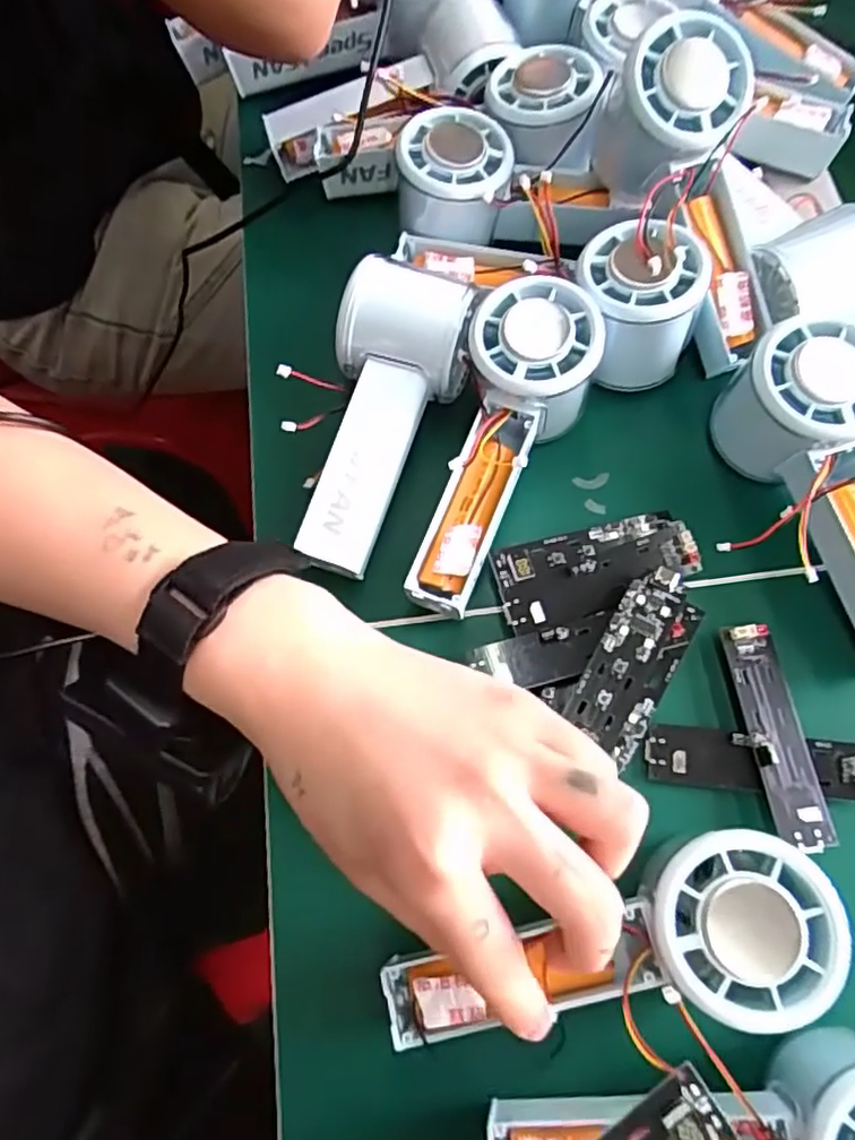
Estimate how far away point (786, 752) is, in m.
0.293
